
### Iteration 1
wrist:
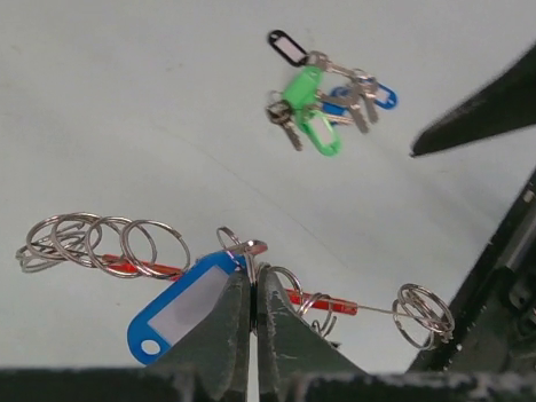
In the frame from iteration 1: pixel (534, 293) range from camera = 480 mm

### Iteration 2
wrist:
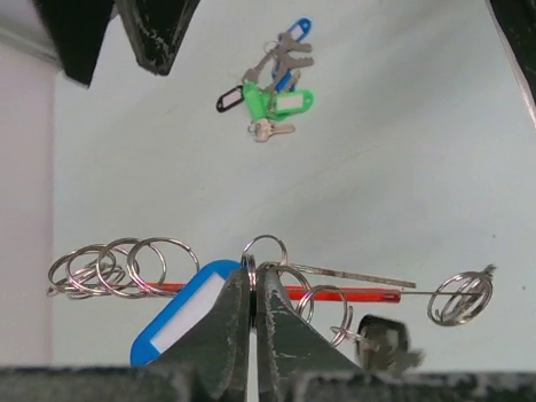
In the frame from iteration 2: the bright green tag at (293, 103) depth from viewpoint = 518 mm
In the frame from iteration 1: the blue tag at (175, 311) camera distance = 153 mm
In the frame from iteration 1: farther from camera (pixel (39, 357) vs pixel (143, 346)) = pixel (39, 357)
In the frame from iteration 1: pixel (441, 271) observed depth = 481 mm
